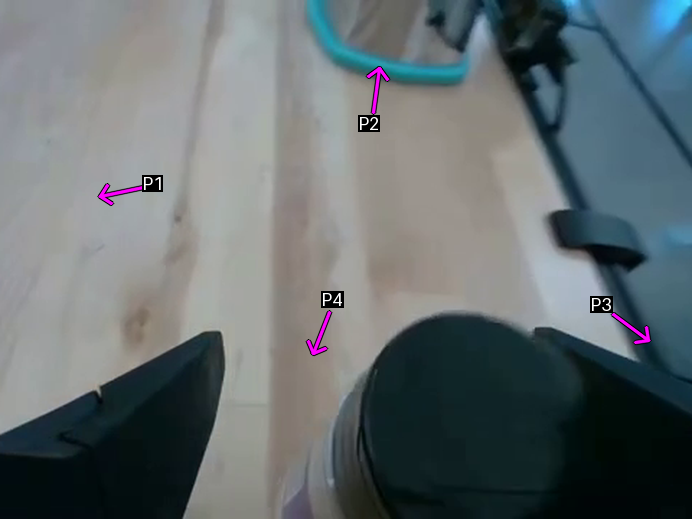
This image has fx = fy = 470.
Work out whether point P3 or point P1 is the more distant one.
The more distant is point P3.
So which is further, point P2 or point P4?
Point P2, by depth.
